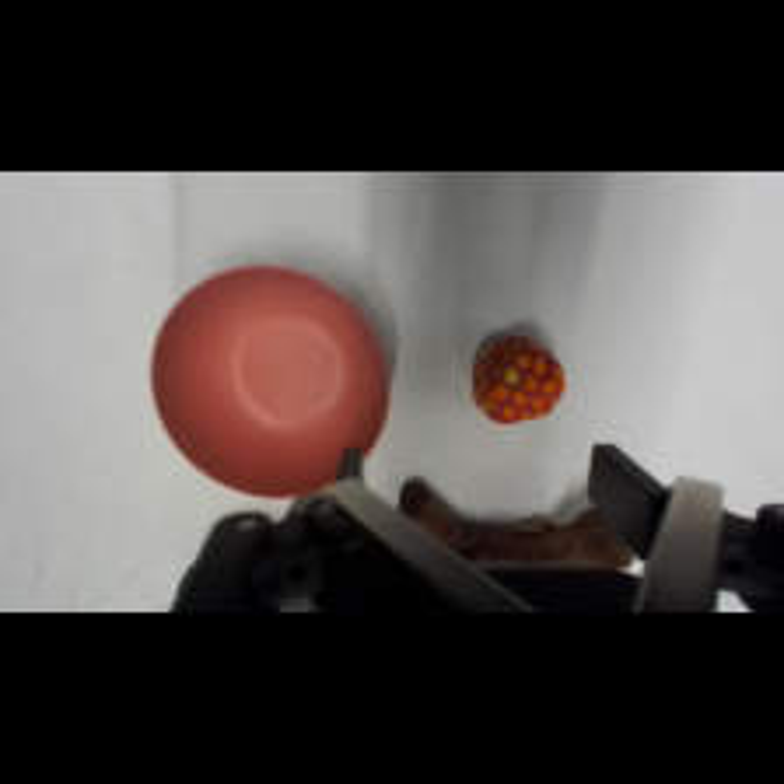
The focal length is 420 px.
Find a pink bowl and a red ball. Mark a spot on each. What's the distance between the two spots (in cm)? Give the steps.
Pink bowl: pixel (267, 379), depth ≈ 36.0 cm
Red ball: pixel (519, 379), depth ≈ 29.9 cm
Difference in the image plane ≈ 19.6 cm
Depth difference = 36.0 − 29.9 = 6.1 cm
Straight-line distance = √(difference in the image plane² + depth difference²) = √(19.6² + 6.1²) = 20.5 cm
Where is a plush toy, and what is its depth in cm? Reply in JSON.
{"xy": [509, 533], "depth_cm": 38.8}
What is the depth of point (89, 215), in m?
0.333
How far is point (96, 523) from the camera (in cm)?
40.6
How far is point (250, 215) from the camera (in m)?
0.329
